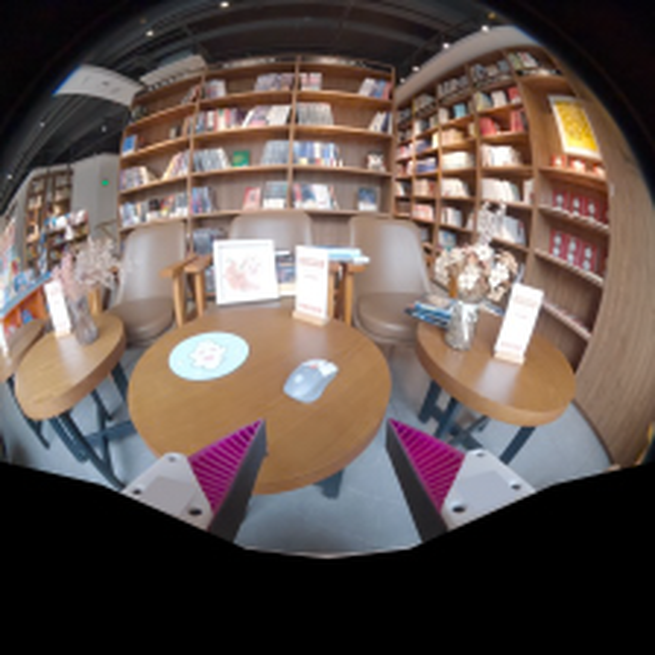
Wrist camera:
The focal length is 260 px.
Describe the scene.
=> A gripper with magenta ridged pads reaches toward a round wooden table in what looks like a bookstore or library. Smaller round tables with dried flowers and upright cards stand on either side, with chairs behind. Tall wooden shelves full of books line the walls.
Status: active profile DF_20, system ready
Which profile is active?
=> DF_20
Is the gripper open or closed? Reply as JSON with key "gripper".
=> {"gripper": "open"}
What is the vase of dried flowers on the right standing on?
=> A round wooden table
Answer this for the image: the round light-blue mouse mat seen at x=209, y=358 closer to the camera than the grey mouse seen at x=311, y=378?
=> No
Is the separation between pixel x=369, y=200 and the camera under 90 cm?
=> No
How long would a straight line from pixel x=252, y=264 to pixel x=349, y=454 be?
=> 97.6 cm
